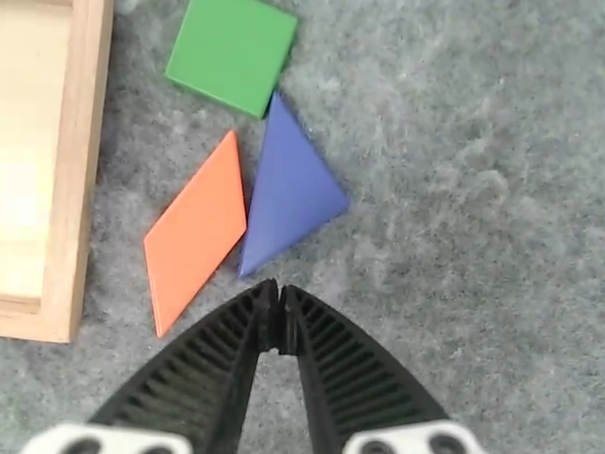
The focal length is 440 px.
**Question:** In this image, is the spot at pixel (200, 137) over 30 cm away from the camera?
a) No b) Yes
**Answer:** a

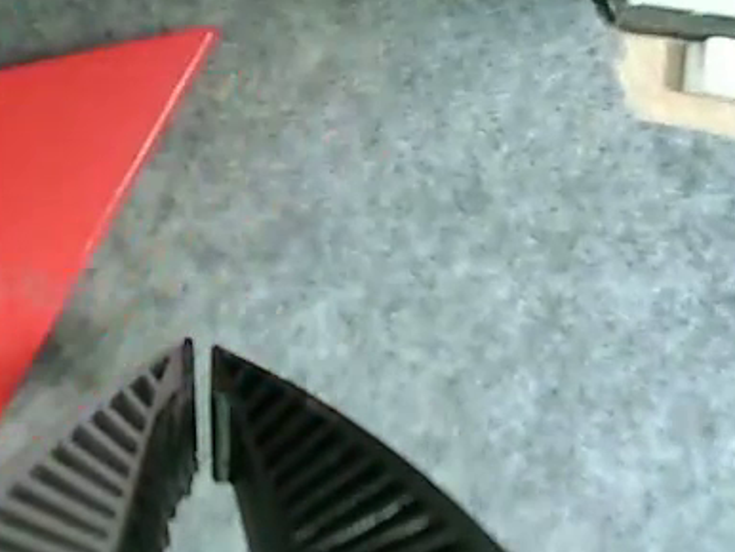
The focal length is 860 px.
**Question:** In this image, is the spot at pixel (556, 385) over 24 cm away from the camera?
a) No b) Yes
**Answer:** a

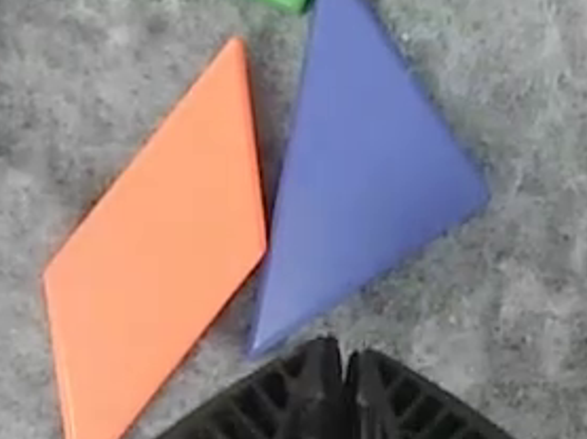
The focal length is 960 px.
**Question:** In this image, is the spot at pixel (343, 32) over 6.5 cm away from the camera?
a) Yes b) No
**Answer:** a

